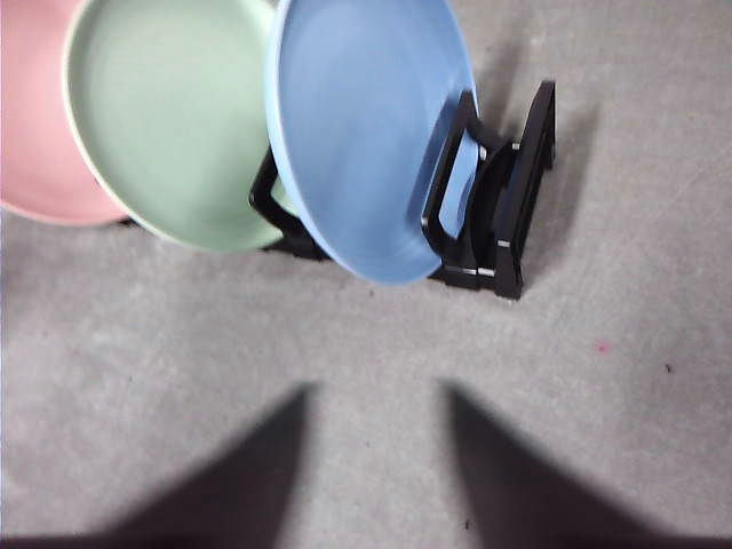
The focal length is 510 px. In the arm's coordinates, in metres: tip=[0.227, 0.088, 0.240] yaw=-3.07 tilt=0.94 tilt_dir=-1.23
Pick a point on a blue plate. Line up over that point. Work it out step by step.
Blue plate: pixel (366, 127)
Where the gripper would land: (499, 499)
Offset right in the image ≈ -0.043 m
Offset up in the image ≈ 0.199 m
Image right, in the arm's axes = (cos(yaw), sin(yaw)) = (cos(-3.07), sin(-3.07)) = (-0.997, -0.072)
Image up, in the arm's axes = (-sin(yaw), cos(yaw)) = (0.072, -0.997)
Move = offset right × image right + offset up × image up = -0.043 × (-0.997, -0.072) + 0.199 × (0.072, -0.997) = (0.057, -0.195) m
Target = tip + move = (0.227, 0.088) + (0.057, -0.195) = (0.284, -0.107) m
Length of the move = √(0.057² + (-0.195)²) = 0.203 m
Lined up already (within 0.02 m)? 0.203 ≥ 0.02, so no
